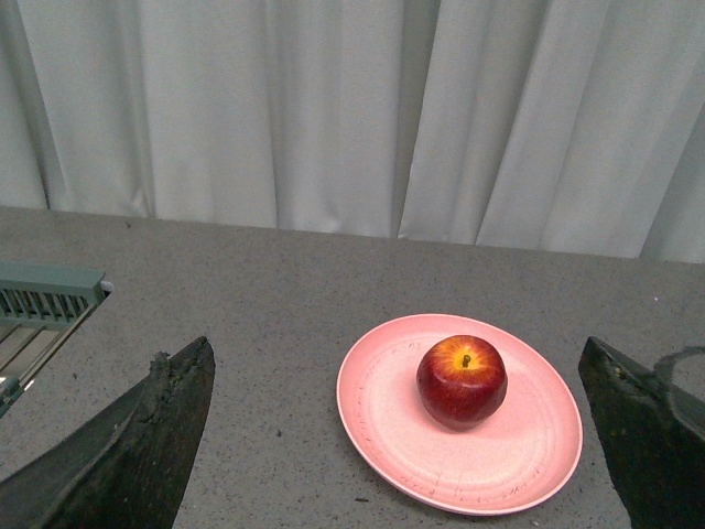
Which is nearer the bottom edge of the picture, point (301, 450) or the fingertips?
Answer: Point (301, 450) is nearer the bottom of the picture than the fingertips.
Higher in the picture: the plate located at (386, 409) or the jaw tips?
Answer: The jaw tips are higher in the picture.
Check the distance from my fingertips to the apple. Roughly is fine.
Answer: About 29cm straight-line.
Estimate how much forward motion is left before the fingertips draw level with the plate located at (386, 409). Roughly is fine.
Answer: I'd say 22cm.
